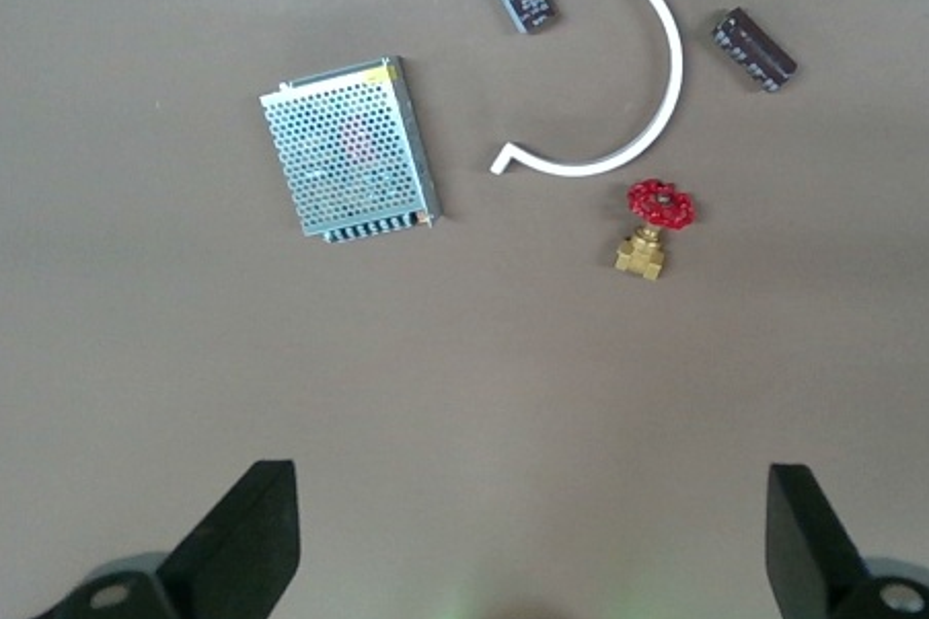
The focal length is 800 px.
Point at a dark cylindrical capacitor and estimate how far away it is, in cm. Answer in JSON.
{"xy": [755, 46], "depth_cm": 57.1}
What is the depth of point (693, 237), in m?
0.630
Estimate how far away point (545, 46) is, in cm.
60.1
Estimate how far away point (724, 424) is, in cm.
66.8
